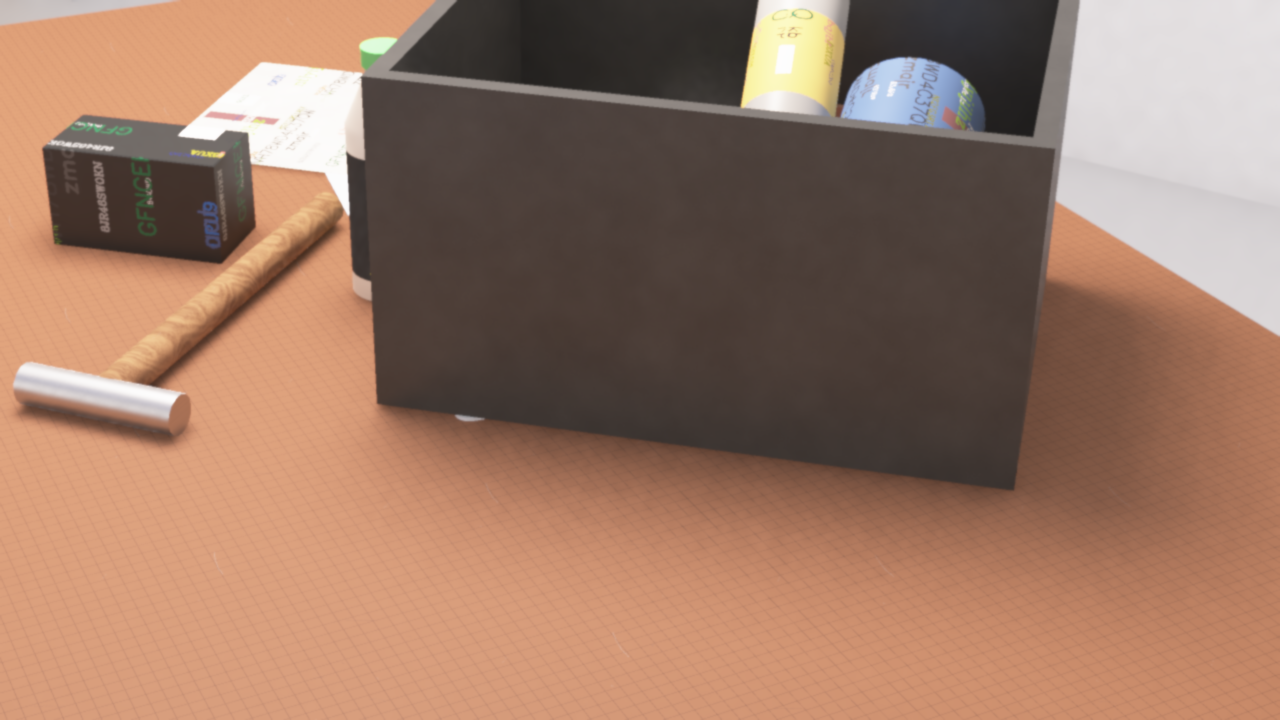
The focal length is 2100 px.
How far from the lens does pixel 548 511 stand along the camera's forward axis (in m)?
1.23

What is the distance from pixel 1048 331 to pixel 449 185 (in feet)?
1.46

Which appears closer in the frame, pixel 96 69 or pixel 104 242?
pixel 104 242

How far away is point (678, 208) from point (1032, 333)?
0.706ft

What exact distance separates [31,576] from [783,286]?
0.45 meters

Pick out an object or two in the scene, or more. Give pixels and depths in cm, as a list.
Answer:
- box [150,188]: 148.7 cm

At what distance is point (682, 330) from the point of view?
1.25 meters

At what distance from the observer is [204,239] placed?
149.7cm

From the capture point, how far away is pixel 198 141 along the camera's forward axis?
150.5 cm

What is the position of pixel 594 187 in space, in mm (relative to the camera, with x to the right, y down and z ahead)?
(-26, -100, 1222)

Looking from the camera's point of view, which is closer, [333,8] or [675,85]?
[675,85]

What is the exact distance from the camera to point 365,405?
1.33 meters

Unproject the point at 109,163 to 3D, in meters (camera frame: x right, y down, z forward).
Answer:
(-0.375, -0.139, 1.485)

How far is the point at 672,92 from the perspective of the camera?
4.905ft

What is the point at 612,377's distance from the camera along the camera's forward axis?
127.9cm

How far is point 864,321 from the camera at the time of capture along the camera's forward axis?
4.007 ft

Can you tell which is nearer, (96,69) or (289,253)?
(289,253)

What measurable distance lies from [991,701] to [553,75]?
62.6 centimetres
